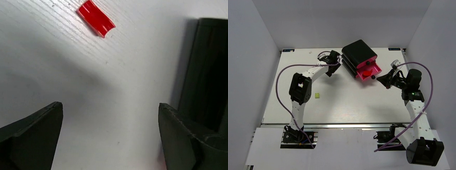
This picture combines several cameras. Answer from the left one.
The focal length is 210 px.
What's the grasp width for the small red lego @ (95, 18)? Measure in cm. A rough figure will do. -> Approximately 2 centimetres
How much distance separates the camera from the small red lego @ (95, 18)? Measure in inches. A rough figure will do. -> Approximately 7 inches
